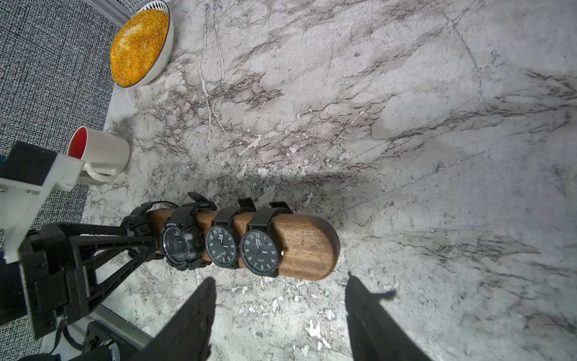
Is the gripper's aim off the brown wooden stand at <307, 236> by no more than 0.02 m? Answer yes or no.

No.

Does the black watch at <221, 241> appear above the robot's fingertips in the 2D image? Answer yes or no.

Yes.

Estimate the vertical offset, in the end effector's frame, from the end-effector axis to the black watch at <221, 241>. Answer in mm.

Down 58 mm.

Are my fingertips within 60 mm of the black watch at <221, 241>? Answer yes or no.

No.

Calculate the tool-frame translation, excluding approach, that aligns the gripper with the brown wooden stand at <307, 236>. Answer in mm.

Right 21 mm, down 32 mm.

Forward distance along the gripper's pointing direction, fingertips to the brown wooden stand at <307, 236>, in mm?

70 mm.

